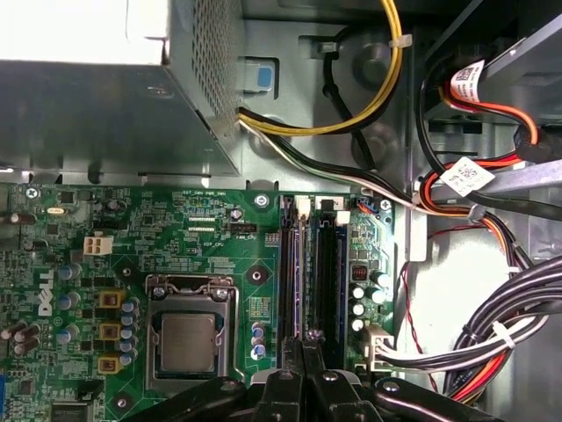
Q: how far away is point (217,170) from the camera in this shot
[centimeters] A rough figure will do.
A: 19
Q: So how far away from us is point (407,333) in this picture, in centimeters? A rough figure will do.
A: 21
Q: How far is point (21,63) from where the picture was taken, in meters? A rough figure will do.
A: 0.06
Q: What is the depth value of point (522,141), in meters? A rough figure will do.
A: 0.14
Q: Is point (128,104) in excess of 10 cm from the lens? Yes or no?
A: no
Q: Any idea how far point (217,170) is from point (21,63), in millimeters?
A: 125
